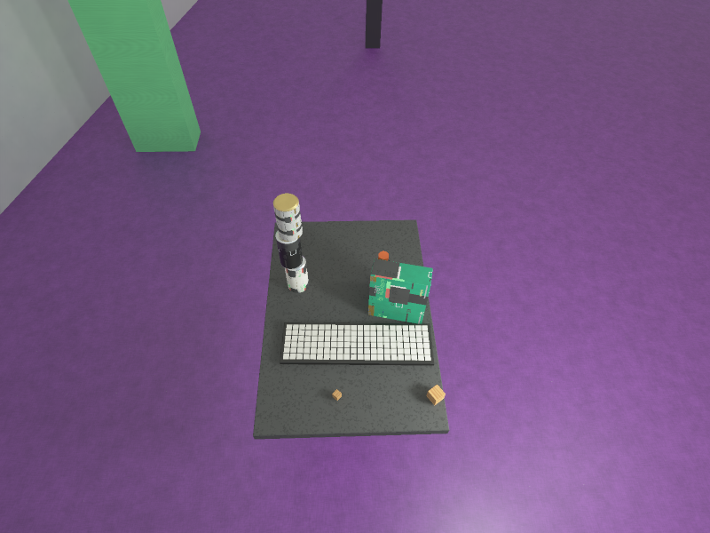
The keyboard at x=357, y=344 appears at a camera distance of 4.3 ft.
Seen from the camera, the can at x=287, y=217 lies at a depth of 3.9 ft.
The estimated depth of the cube at x=436, y=394 from the camera is 4.0 ft.
Seen from the camera, the point at x=299, y=266 lies at a depth of 4.5 ft.
The actual distance between the cube at x=436, y=394 and the can at x=287, y=217 is close to 2.0 ft.
Along the optical axis, the point at x=59, y=406 lies beyond the point at x=320, y=337 by 2.1 ft.
Between the point at x=328, y=299 and the point at x=256, y=288, the one more in the foreground is the point at x=328, y=299.
